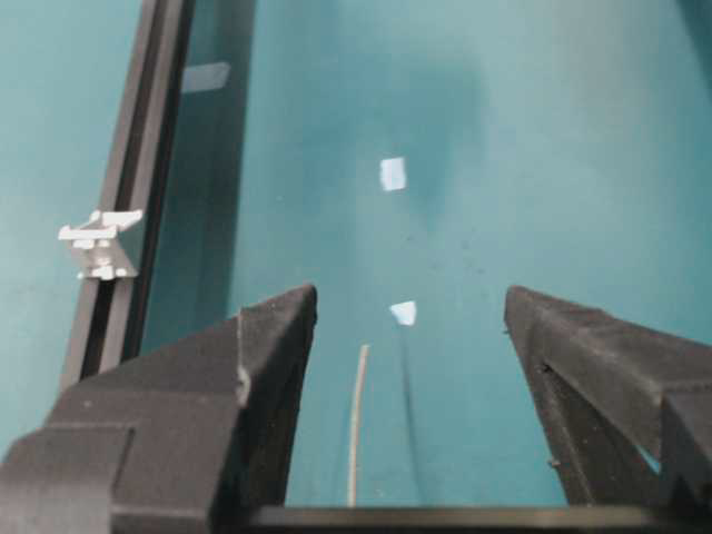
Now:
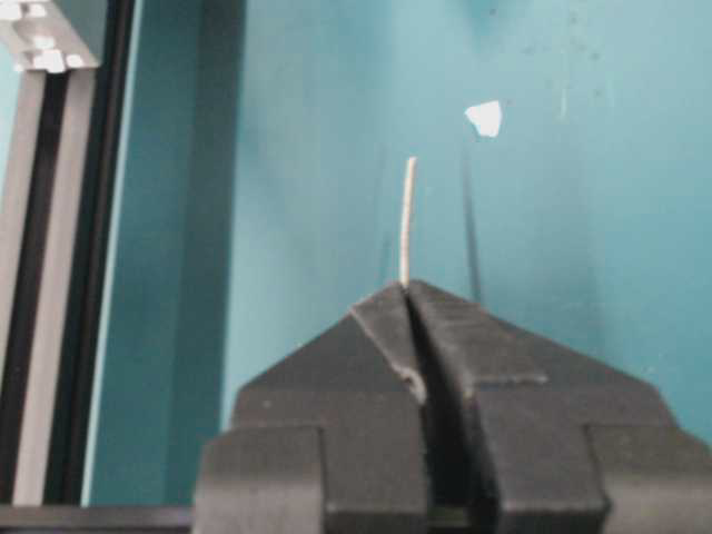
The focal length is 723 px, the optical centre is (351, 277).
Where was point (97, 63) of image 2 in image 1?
[136, 274]
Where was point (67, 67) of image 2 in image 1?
[115, 276]
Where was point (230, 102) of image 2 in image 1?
[223, 298]
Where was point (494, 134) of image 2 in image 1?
[410, 323]
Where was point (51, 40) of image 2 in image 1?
[108, 260]
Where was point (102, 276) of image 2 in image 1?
hidden
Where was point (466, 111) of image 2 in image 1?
[391, 307]
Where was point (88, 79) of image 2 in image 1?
[128, 285]
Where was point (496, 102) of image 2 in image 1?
[412, 302]
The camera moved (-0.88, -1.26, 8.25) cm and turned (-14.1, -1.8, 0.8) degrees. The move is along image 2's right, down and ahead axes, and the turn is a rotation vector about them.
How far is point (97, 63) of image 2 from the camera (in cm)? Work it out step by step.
In image 1: (136, 274)
Lens distortion: small
Corrected for the turn = (136, 274) rotated by (14.1, 1.8, -0.8) degrees = (153, 96)
Parallax in x = 153 - 97 = 56 px
Pixels from centre = 153 - 351 = -198 px
Depth = (focal length * move right - pixels from centre * move ahead) / parallax = (723 * (-0.88) - (-198) * 8.25) / 56 = (-636.24 - (-1633.5)) / 56 = 997.26 / 56 = 17.8 cm
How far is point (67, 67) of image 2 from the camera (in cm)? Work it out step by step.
In image 1: (115, 276)
Lens distortion: small
Corrected for the turn = (115, 276) rotated by (14.1, 1.8, -0.8) degrees = (132, 99)
Parallax in x = 132 - 67 = 65 px
Pixels from centre = 132 - 351 = -219 px
Depth = (focal length * move right - pixels from centre * move ahead) / parallax = (723 * (-0.88) - (-219) * 8.25) / 65 = (-636.24 - (-1806.75)) / 65 = 1170.51 / 65 = 18.0 cm
